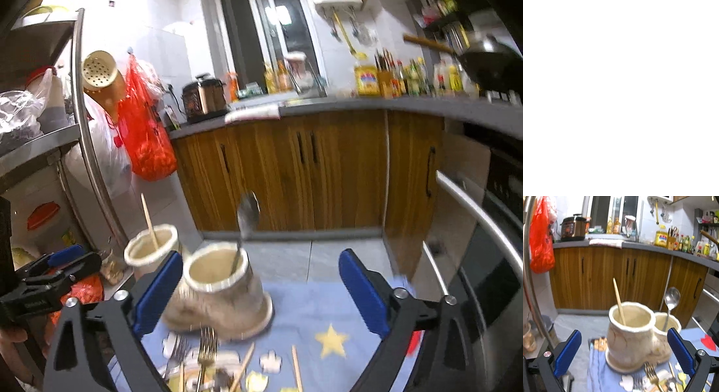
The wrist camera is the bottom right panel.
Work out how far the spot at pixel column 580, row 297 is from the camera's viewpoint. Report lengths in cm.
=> 107 cm
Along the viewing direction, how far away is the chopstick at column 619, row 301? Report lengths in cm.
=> 21 cm
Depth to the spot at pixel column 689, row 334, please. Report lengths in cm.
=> 35 cm
